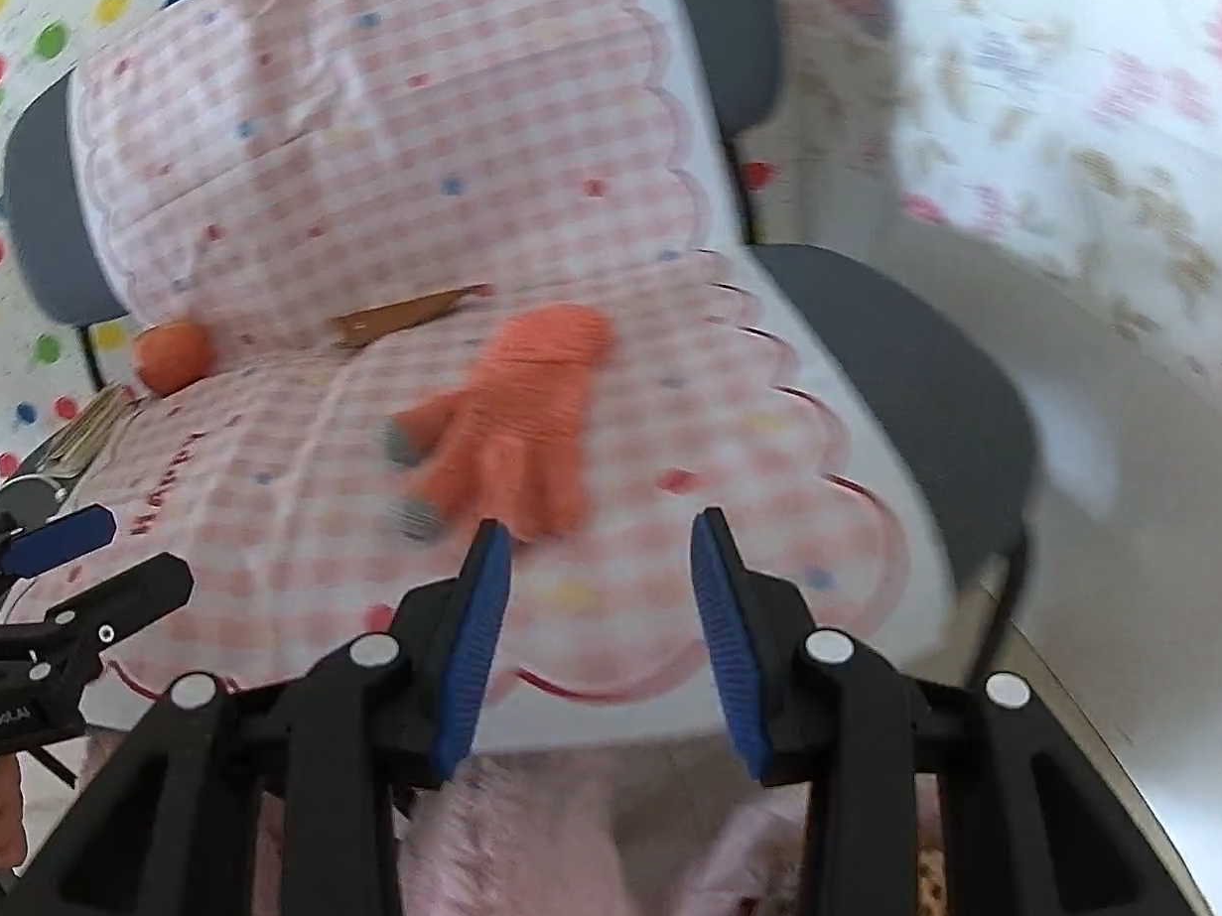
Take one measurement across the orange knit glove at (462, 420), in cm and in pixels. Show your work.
Real size ≈ 10.8 cm
Edges: (390, 420), (584, 422)
Apparent size = sqrt((584 - 390)^2 + (422 - 420)^2) = 194 px
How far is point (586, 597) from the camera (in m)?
0.239
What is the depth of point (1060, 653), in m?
0.513
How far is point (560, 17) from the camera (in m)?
0.424
